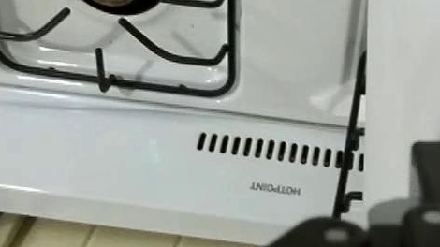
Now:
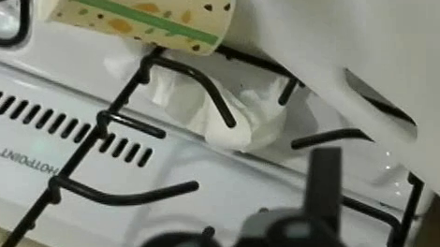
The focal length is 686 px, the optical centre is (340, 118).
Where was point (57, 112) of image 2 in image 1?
[278, 142]
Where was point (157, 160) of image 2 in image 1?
[371, 163]
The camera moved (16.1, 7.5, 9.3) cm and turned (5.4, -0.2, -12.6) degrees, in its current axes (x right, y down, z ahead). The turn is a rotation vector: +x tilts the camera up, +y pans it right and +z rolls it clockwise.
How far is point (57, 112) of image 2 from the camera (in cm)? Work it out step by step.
Match in image 1: (278, 142)
Lens distortion: small
Corrected for the turn = (278, 142) rotated by (-5.4, 0.2, 12.6) degrees = (269, 193)
Parallax in x = 269 − 57 = 212 px
Pixels from centre = 269 − 340 = -71 px
Depth = (focal length × move right − pixels from centre × move ahead) ÷ parallax = (686 × 16.1 − (-71) × 9.3) ÷ 212 = (11044.6 − (-660.3)) ÷ 212 = 11704.9 ÷ 212 = 55.2 cm
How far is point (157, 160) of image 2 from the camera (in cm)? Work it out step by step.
Match in image 1: (371, 163)
Lens distortion: small
Corrected for the turn = (371, 163) rotated by (-5.4, 0.2, 12.6) degrees = (356, 234)
Parallax in x = 356 − 157 = 199 px
Pixels from centre = 356 − 340 = 16 px
Depth = (focal length × move right − pixels from centre × move ahead) ÷ parallax = (686 × 16.1 − 16 × 9.3) ÷ 199 = (11044.6 − 148.8) ÷ 199 = 10895.8 ÷ 199 = 54.8 cm
